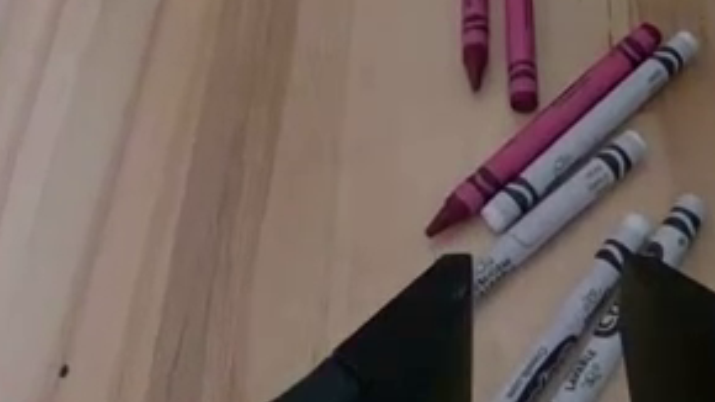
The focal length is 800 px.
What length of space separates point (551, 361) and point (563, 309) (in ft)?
0.044

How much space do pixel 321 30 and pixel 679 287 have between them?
0.193 meters

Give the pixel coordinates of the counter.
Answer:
(109,99)

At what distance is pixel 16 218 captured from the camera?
25.5cm

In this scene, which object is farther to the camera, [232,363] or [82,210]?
[82,210]

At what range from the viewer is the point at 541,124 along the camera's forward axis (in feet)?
0.722

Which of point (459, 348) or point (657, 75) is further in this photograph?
point (657, 75)

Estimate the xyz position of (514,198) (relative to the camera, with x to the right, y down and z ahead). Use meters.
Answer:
(0.042, -0.001, 0.210)

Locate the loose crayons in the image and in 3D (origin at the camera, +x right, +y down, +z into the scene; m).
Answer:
(568, 119), at (0.060, -0.023, 0.219)

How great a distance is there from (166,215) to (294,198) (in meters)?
0.038

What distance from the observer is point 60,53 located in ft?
0.943

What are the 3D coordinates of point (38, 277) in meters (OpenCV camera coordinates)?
(-0.089, 0.021, 0.242)

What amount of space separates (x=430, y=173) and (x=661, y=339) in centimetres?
14.6

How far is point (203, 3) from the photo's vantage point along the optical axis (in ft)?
0.931

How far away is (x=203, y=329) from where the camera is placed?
22.2 cm

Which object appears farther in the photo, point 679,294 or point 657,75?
point 657,75

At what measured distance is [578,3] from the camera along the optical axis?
0.245 m

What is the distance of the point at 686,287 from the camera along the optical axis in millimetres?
90

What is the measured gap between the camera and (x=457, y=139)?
0.231 meters
